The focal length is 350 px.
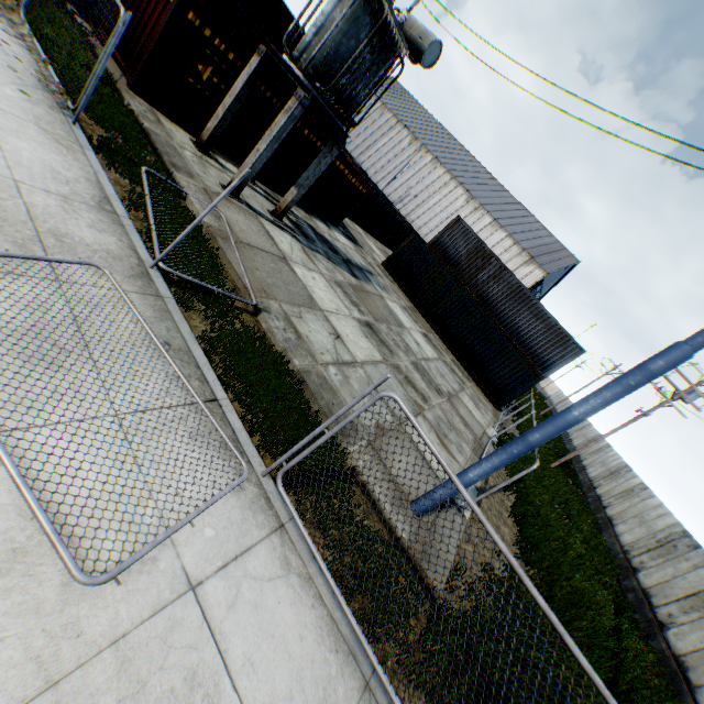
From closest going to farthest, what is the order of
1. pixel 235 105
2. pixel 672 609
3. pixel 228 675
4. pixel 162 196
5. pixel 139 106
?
pixel 228 675, pixel 162 196, pixel 139 106, pixel 235 105, pixel 672 609

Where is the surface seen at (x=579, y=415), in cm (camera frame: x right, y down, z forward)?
(360, 100, 557)

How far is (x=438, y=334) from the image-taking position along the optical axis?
74.8ft

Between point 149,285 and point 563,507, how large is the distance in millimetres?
20010

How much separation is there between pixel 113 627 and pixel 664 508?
25.3 m

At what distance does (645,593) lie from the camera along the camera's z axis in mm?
14570

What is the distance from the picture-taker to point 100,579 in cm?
270

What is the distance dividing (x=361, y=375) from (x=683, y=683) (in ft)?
44.8

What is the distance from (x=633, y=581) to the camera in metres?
15.5

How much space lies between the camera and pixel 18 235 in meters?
4.20

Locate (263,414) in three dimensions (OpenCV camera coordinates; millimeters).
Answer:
(-1416, 994, 5629)

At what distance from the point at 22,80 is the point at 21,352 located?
6.42 metres

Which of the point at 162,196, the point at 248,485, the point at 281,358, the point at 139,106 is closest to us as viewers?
the point at 248,485

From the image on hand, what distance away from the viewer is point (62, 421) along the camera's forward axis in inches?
129

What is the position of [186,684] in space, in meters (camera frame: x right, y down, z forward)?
(-1.28, 2.58, 2.72)

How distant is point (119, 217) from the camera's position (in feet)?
19.4

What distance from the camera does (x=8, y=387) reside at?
312 cm

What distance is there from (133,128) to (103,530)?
9.78 meters

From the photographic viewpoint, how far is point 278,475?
446 cm

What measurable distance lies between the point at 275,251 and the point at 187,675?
31.3ft

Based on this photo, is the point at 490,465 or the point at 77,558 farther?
the point at 490,465

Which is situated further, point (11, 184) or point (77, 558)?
point (11, 184)

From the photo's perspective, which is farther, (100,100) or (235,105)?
(235,105)
